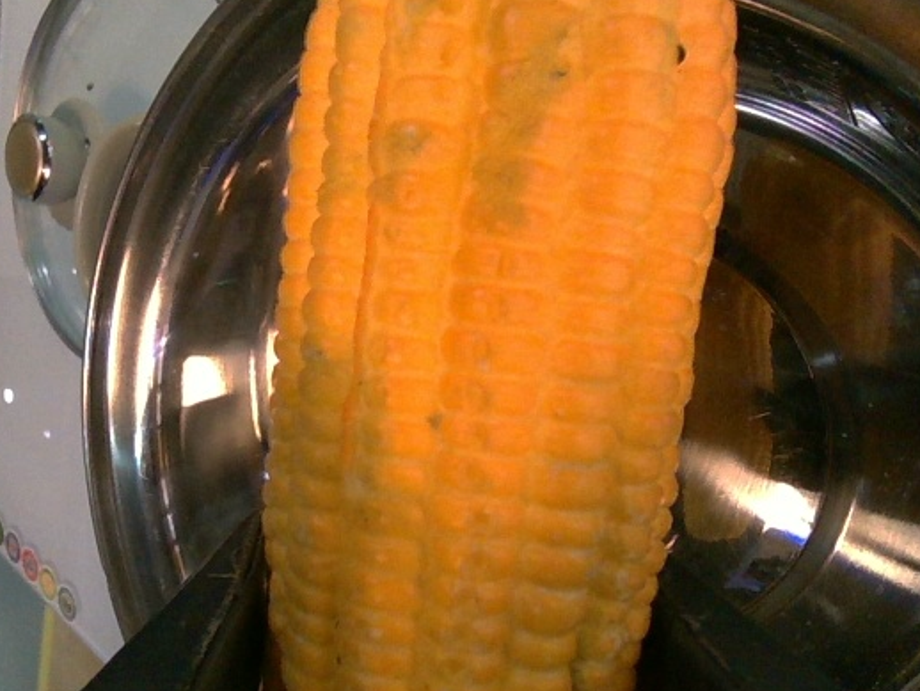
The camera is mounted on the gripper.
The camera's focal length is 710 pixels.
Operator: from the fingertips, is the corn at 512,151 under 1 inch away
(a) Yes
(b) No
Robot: b
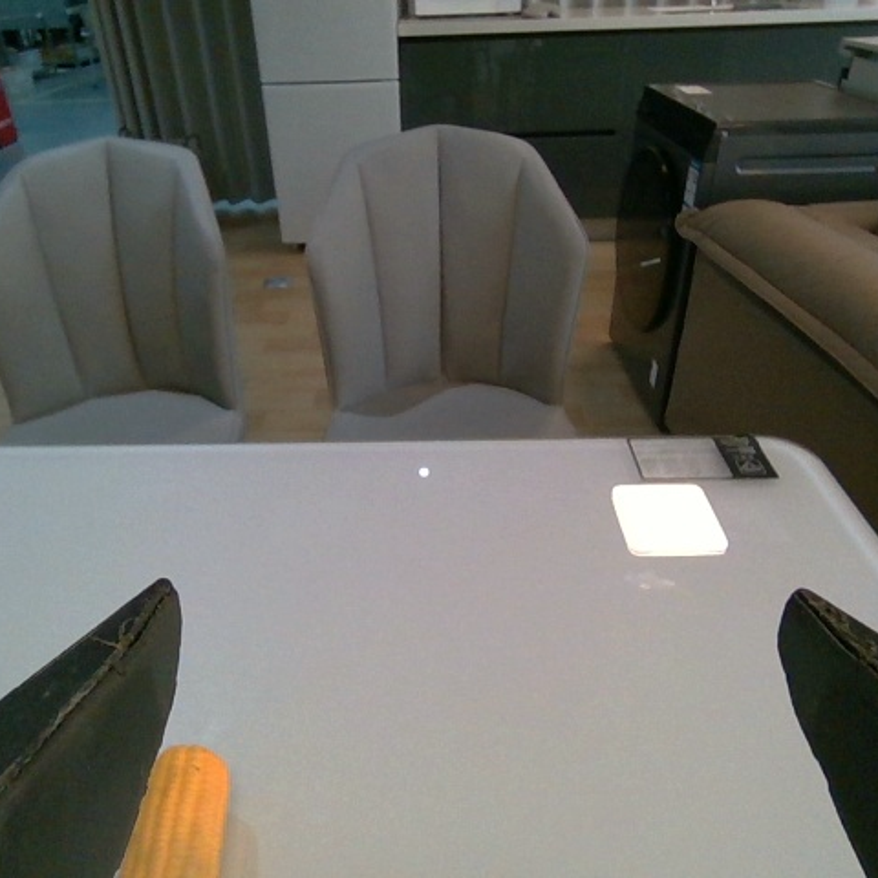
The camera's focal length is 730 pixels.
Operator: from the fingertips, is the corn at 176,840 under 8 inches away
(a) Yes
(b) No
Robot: b
